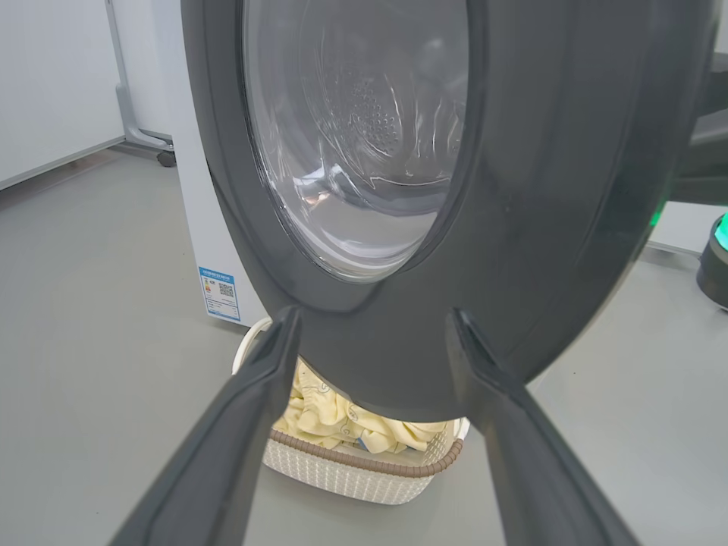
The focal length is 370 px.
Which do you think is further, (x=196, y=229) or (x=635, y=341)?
(x=635, y=341)

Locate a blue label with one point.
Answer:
(219, 291)

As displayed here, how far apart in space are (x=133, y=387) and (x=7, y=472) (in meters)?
0.17

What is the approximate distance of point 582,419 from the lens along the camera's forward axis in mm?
619

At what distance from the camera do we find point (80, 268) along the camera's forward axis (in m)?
0.80

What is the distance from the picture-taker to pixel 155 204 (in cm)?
104.4

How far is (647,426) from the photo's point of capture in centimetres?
61.8

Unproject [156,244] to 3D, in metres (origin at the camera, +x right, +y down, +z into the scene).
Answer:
(-0.496, -0.068, 0.897)

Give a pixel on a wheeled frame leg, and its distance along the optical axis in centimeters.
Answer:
(148, 140), 126.8 centimeters

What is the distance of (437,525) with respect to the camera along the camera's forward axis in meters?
0.48

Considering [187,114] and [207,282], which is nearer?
[187,114]

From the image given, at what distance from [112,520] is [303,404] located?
0.845ft

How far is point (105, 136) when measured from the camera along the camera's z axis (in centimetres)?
118.4

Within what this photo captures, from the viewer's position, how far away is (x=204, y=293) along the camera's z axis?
2.146ft

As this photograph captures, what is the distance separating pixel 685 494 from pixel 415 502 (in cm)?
41.3

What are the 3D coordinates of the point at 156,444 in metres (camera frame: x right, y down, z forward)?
(-0.289, 0.239, 0.526)

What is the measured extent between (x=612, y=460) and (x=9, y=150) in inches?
57.84

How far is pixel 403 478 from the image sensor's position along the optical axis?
39.9cm

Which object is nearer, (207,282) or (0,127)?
(207,282)
